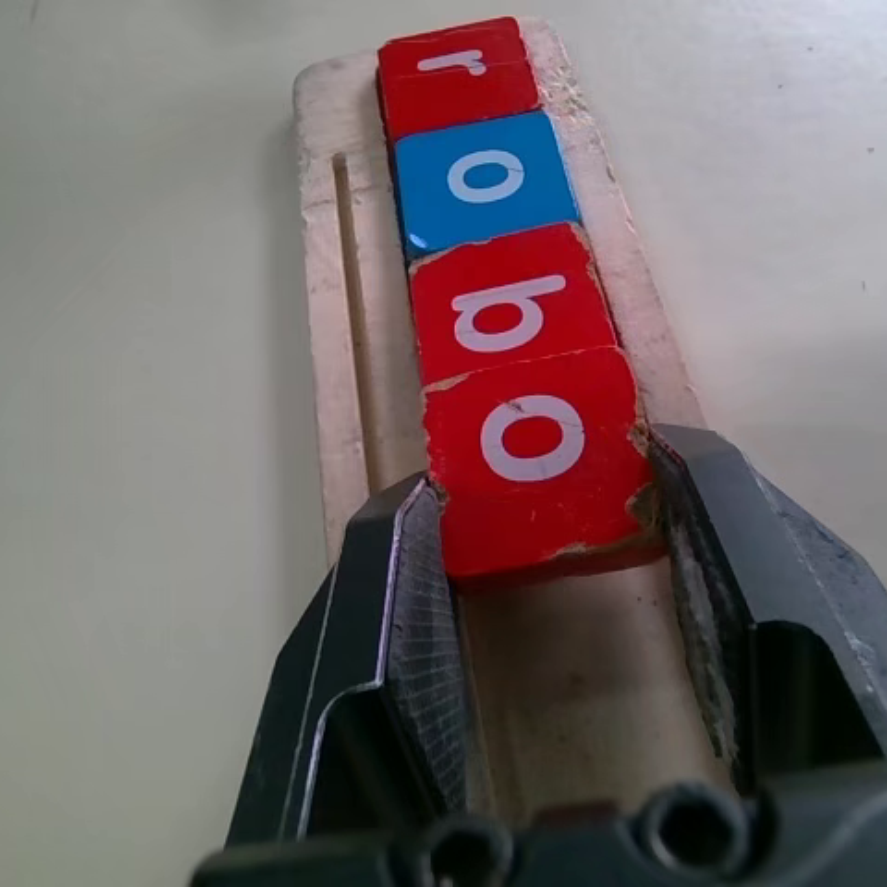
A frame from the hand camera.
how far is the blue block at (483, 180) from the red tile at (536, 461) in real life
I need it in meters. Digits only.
0.055
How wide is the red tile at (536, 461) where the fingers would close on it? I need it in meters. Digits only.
0.028
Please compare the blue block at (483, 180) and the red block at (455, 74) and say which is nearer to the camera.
blue block
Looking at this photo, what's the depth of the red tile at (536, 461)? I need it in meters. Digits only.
0.099
